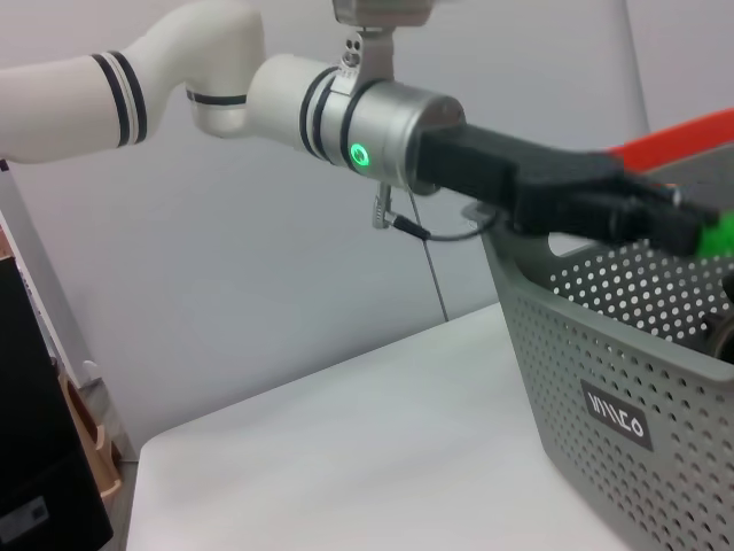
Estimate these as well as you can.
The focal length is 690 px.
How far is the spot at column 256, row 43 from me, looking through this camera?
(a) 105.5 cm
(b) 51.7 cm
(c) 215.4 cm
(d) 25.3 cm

(b)

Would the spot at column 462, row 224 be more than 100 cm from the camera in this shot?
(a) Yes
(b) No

(b)

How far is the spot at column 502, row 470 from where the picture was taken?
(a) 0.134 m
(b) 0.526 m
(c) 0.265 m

(b)

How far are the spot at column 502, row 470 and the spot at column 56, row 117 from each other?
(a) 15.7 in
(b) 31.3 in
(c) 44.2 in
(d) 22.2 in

(a)

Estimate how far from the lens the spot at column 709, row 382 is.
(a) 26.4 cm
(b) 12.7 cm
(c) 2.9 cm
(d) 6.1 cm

(a)

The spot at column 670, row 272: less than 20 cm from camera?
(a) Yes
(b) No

(b)

